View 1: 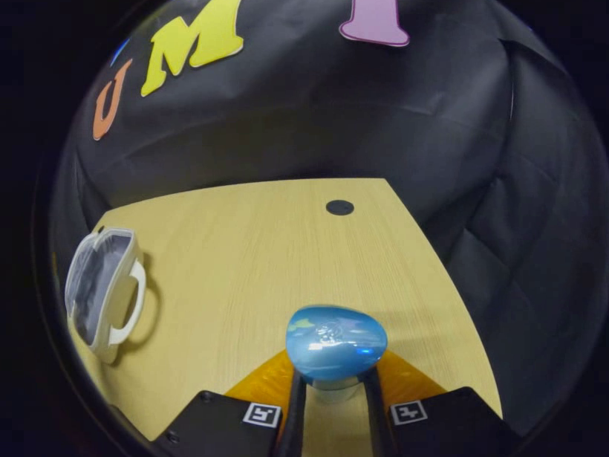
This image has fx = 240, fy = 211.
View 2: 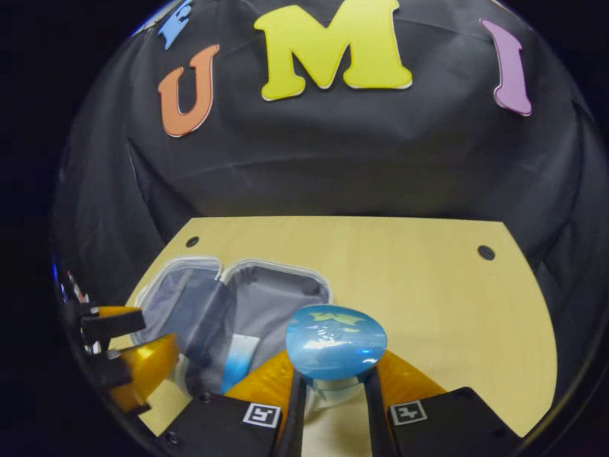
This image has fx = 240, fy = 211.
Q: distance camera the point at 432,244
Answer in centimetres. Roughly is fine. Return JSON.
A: {"value_cm": 52}
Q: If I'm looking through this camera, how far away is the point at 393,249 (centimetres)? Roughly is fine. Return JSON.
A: {"value_cm": 53}
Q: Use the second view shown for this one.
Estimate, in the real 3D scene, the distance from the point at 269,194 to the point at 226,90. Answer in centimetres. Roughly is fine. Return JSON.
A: {"value_cm": 38}
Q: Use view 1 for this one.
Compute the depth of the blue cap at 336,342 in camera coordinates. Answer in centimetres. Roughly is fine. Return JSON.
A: {"value_cm": 9}
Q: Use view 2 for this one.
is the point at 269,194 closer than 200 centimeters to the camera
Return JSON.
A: {"value": true}
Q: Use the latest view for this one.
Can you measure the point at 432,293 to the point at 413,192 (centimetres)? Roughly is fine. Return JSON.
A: {"value_cm": 34}
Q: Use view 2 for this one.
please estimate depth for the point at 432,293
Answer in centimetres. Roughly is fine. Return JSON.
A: {"value_cm": 40}
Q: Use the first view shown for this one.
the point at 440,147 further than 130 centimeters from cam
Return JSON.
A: {"value": false}
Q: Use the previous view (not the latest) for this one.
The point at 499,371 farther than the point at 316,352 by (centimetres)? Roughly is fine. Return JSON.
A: {"value_cm": 42}
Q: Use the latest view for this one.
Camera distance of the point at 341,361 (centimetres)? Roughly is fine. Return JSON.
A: {"value_cm": 9}
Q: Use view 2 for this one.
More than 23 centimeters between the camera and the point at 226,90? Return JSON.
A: {"value": true}
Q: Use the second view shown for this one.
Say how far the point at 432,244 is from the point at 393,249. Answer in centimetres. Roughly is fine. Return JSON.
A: {"value_cm": 10}
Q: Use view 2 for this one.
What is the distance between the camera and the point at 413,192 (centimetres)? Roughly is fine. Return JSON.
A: {"value_cm": 62}
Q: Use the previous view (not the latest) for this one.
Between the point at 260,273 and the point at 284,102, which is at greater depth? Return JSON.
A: {"value": "point at 284,102"}
